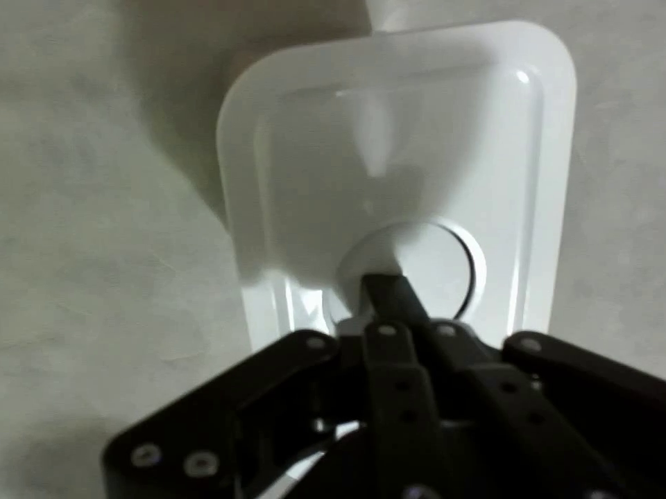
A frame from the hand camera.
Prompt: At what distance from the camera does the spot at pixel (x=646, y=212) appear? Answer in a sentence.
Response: Looking through the camera, the spot at pixel (x=646, y=212) is about 39 centimeters away.

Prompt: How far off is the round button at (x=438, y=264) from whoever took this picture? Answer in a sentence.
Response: The round button at (x=438, y=264) has a depth from the camera of 17 centimeters.

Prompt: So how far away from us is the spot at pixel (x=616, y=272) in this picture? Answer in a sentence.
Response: From where the picture was taken, the spot at pixel (x=616, y=272) is about 41 centimeters away.

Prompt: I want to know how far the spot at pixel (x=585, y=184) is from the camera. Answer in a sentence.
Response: The z-distance from the camera to the spot at pixel (x=585, y=184) is 36 centimeters.

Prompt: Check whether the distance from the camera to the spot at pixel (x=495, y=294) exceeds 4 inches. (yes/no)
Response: Yes.

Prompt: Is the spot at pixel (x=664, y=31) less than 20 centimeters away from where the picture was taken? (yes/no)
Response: No.

